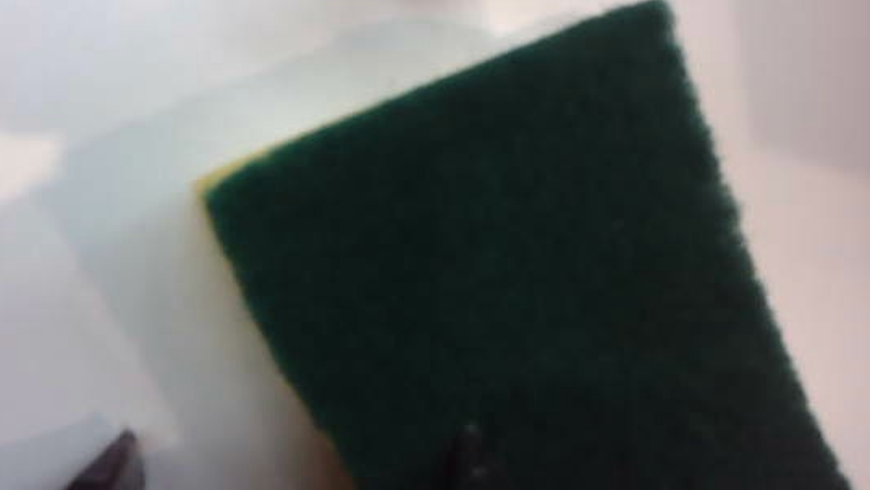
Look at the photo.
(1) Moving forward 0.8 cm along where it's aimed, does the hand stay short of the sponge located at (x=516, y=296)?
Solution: Yes
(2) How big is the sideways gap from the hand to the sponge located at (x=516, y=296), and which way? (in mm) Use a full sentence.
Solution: The lateral shift required before the jaws line up with the sponge located at (x=516, y=296) is 31 mm right.
